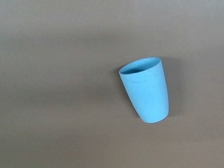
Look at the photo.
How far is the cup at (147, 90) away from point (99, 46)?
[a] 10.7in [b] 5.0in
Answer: [b]
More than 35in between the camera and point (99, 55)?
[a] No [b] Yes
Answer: [a]
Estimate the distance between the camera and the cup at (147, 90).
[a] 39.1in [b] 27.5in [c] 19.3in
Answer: [c]
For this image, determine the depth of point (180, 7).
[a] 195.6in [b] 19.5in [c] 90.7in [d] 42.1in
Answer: [b]
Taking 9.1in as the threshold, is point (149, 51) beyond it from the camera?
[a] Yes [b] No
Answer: [a]
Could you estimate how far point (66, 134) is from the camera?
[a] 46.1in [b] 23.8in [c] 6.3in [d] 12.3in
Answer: [b]
